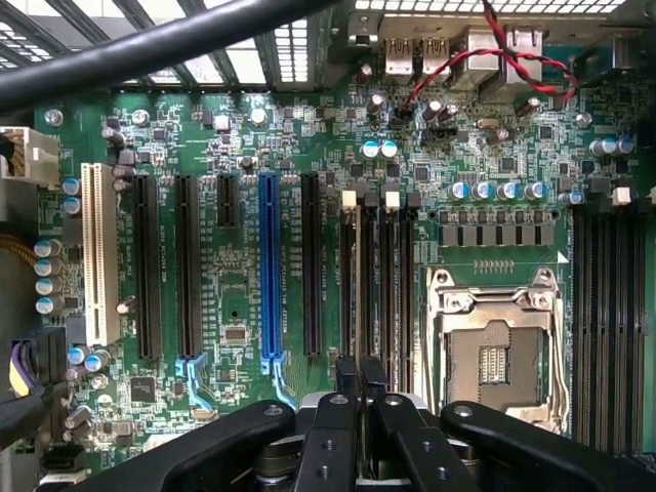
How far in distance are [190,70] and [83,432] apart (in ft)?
0.611

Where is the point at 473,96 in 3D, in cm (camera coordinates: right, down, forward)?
(7.6, -8.0, 20.9)

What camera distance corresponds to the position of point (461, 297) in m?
0.210

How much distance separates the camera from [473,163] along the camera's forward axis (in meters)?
0.210

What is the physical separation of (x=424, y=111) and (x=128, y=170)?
5.88 inches

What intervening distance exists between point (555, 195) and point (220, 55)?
7.07 inches

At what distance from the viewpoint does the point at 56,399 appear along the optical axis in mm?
192

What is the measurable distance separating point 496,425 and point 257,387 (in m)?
0.140

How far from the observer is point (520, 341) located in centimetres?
21.2

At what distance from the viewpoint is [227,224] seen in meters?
0.197

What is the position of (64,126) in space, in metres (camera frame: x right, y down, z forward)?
(-0.131, -0.062, 0.198)

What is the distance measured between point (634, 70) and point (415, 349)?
175 millimetres

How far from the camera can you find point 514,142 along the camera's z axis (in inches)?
8.32

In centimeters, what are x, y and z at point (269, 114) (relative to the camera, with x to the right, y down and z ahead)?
(-3.0, -6.9, 20.4)

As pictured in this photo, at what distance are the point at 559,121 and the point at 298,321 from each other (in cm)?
17.3

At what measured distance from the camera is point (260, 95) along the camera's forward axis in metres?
0.203

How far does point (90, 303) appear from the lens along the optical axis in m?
0.188

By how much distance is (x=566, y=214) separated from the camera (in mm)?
214
